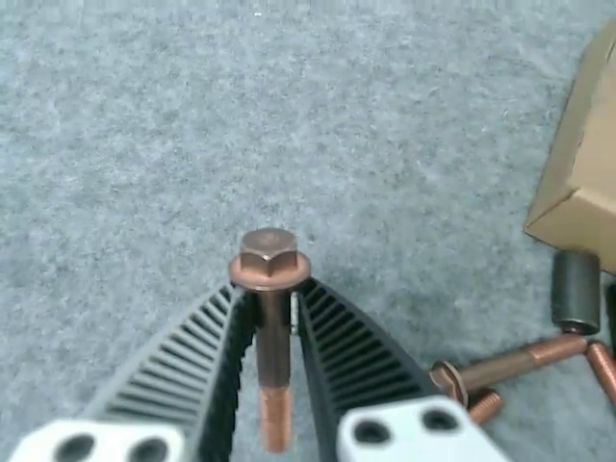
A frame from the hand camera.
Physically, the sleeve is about 37 mm in length.
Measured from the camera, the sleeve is 184 mm away.
